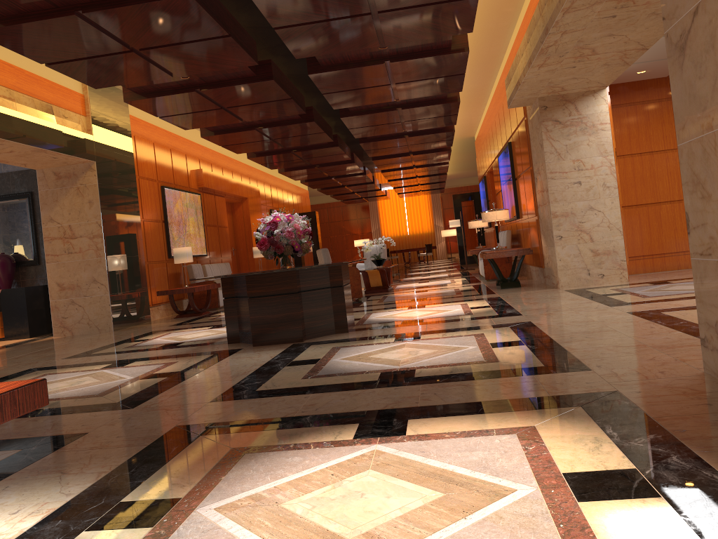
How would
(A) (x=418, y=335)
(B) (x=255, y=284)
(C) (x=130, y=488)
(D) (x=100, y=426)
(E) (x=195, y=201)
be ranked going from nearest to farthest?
(C) (x=130, y=488)
(D) (x=100, y=426)
(A) (x=418, y=335)
(B) (x=255, y=284)
(E) (x=195, y=201)

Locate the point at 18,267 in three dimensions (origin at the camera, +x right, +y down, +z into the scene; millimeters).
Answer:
(-6176, 419, 11271)

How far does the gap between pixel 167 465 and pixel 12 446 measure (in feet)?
3.91

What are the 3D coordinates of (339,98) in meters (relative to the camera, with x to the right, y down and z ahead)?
(-0.31, -2.31, 9.84)

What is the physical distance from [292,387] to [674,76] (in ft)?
9.36

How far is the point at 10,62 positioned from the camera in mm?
8291

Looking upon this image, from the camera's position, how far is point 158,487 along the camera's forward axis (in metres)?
2.41

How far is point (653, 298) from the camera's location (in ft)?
21.5

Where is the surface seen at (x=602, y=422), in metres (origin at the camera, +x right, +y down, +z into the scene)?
(1.02, 0.74, 2.60)

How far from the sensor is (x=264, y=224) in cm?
673

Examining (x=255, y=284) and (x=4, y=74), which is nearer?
(x=255, y=284)

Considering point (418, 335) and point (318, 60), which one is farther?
point (318, 60)

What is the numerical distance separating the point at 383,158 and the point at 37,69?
964 cm

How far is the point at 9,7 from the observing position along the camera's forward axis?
563cm

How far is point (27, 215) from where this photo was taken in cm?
1123

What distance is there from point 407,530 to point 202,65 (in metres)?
6.78

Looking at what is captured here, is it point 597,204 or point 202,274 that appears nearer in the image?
point 597,204

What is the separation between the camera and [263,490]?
2257 mm

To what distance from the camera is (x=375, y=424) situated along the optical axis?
2952mm

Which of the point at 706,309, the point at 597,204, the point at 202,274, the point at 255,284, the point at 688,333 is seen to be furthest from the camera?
the point at 202,274

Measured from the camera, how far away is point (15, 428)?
12.2ft

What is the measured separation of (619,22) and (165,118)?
6857 millimetres

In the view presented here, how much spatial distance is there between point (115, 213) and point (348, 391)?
26.0 ft
